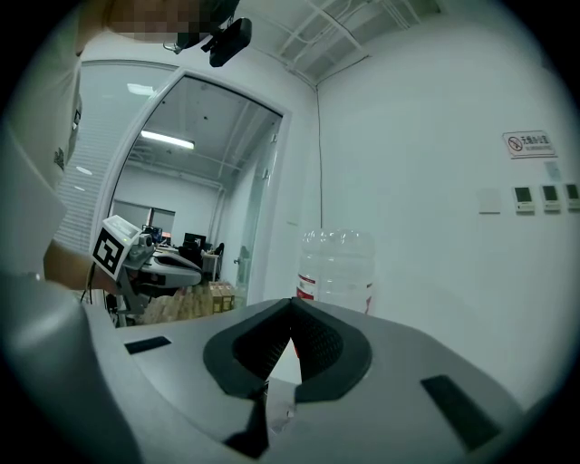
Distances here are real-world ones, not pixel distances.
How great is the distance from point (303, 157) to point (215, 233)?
3623mm

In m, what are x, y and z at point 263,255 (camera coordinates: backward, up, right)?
(-0.818, -0.151, -0.172)

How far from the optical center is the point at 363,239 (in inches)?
13.68

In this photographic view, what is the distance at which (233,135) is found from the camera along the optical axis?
7.523ft

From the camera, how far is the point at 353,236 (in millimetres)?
345

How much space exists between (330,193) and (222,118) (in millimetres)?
2778

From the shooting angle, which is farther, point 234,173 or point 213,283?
point 234,173

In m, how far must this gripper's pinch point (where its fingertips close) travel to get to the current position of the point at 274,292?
0.81

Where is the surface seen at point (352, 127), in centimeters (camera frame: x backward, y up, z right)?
(-69.8, 64.8, 38.1)

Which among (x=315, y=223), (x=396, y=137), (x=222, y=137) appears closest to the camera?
(x=396, y=137)

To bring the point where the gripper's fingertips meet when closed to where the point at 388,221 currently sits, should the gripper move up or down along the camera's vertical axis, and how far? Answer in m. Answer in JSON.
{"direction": "up", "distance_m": 0.089}

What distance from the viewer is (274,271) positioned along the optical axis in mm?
844

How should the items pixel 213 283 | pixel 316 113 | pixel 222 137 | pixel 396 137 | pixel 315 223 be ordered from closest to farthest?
pixel 396 137 < pixel 315 223 < pixel 316 113 < pixel 213 283 < pixel 222 137

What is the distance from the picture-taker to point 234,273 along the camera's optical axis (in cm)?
211.3

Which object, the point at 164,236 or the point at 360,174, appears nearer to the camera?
the point at 360,174

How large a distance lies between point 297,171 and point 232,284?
2.08m

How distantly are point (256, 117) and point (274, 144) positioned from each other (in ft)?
5.38

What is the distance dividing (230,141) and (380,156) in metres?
2.99

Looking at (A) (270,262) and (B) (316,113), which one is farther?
(B) (316,113)

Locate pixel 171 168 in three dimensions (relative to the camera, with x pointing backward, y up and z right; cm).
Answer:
(-283.6, 170.4, -326.9)

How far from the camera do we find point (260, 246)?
812mm

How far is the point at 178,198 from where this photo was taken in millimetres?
3140

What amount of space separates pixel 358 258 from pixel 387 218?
0.30 m

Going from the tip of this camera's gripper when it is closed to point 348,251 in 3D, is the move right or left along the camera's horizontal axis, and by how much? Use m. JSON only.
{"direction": "right", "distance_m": 0.155}

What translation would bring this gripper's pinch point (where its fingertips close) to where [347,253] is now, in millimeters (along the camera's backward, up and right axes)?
(-230, -6, 152)

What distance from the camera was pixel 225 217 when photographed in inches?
147.27

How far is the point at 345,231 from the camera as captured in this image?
353 millimetres
